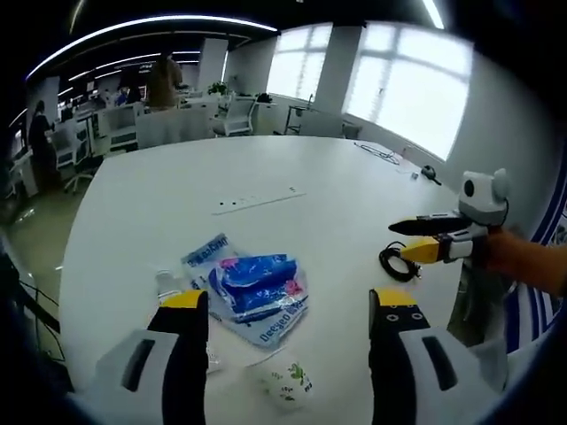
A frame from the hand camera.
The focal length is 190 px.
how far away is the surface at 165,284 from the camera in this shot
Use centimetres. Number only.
21.4
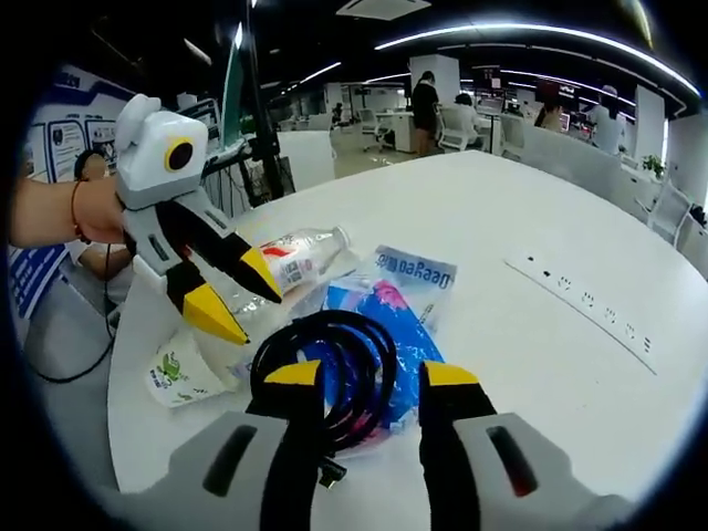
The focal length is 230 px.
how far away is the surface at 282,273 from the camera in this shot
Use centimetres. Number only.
23.2
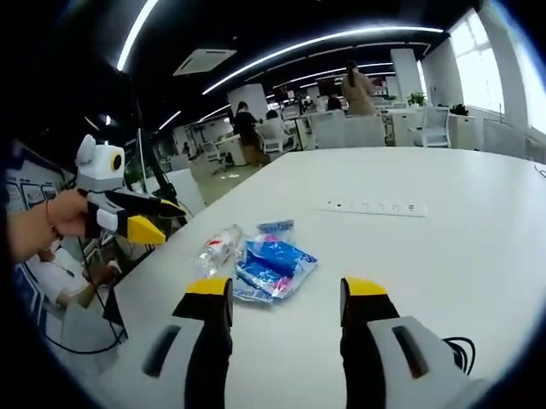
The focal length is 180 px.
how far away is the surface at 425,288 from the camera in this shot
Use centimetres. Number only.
19.2
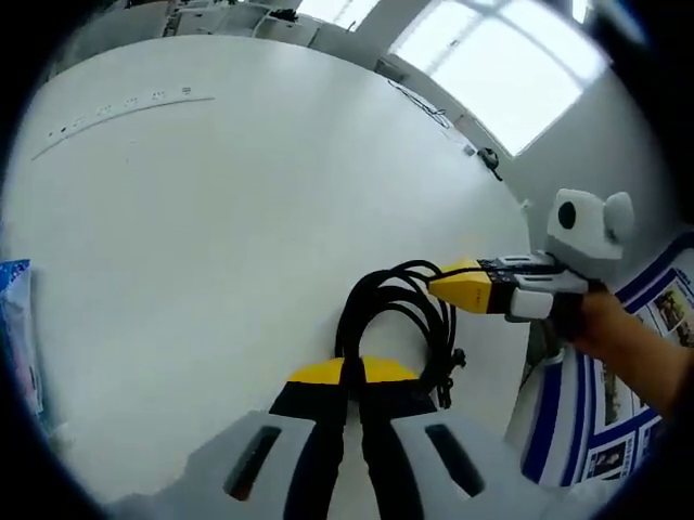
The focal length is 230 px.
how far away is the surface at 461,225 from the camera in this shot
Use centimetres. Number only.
35.8
